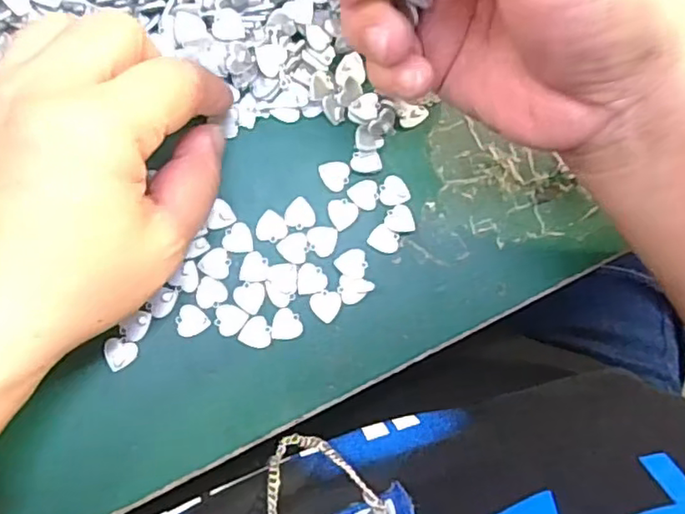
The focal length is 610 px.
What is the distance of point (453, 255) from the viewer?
259 millimetres

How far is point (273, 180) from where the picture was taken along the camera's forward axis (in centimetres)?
24.9

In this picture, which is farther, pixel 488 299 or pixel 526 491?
pixel 488 299

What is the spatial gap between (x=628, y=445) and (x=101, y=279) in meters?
0.151

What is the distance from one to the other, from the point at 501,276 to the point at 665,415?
0.097m

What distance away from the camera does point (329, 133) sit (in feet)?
0.834

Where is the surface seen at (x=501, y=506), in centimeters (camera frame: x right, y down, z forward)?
(4.1, 6.4, 16.1)

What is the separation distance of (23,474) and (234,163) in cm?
14.3

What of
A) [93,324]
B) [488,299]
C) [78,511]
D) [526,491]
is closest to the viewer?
[526,491]

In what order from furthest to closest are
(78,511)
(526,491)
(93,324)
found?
(78,511)
(93,324)
(526,491)

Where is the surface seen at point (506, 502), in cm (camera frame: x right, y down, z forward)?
(4.2, 6.3, 16.1)

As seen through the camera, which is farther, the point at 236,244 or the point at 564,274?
the point at 564,274

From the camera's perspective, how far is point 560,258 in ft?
0.877

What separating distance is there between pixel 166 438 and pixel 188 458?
12 mm

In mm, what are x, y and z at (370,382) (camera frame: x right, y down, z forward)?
(11, 51, 250)

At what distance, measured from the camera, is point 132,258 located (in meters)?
0.182

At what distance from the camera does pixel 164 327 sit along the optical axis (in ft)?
0.774

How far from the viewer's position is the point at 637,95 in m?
0.186

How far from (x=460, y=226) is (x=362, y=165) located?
4.8 cm

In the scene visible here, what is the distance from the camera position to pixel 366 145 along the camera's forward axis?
25.4 cm

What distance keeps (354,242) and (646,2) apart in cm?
12.8

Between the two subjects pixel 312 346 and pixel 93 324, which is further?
pixel 312 346

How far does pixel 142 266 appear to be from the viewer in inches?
7.35
